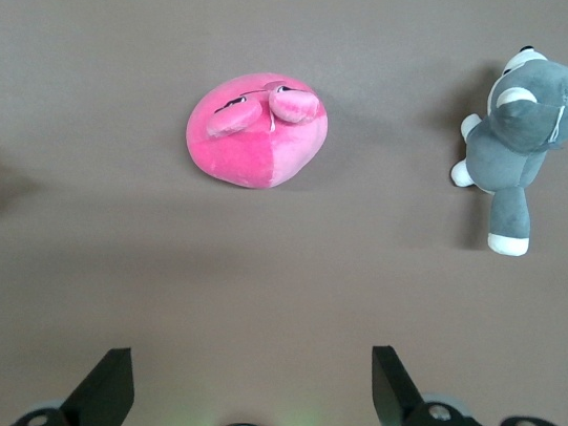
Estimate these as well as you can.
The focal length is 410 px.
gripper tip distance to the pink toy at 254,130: 0.334 m.
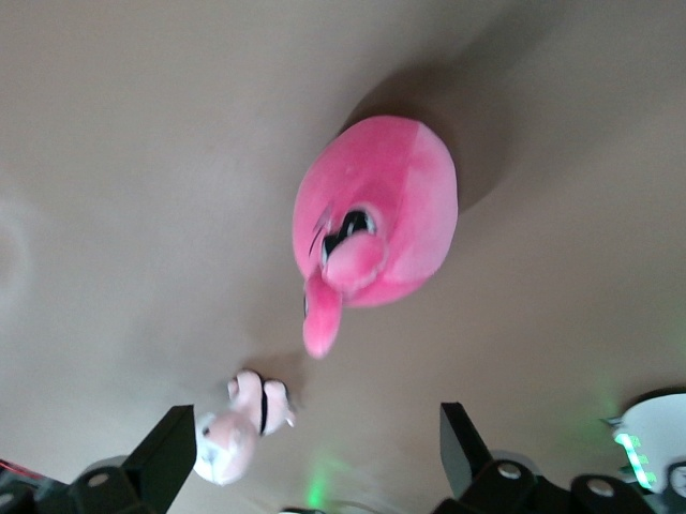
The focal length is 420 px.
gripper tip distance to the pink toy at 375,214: 0.160 m.
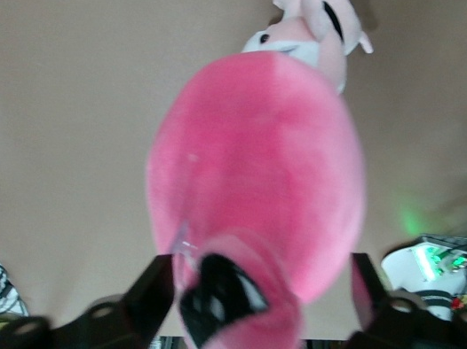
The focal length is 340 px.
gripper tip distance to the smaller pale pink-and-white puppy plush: 0.238 m.
